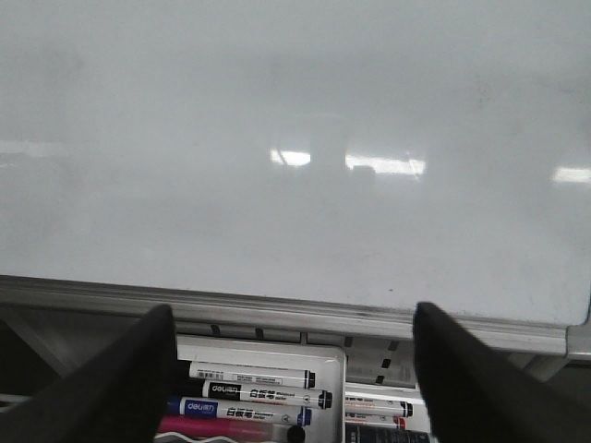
From where the picture was taken, point [116, 171] is about 27 centimetres away.
The camera sees point [98, 312] at a depth of 29 centimetres.
The z-distance from the camera to point [456, 138] is 26 centimetres.
In the comparison between point [341, 365] and point [227, 198], the closer to the camera is point [227, 198].
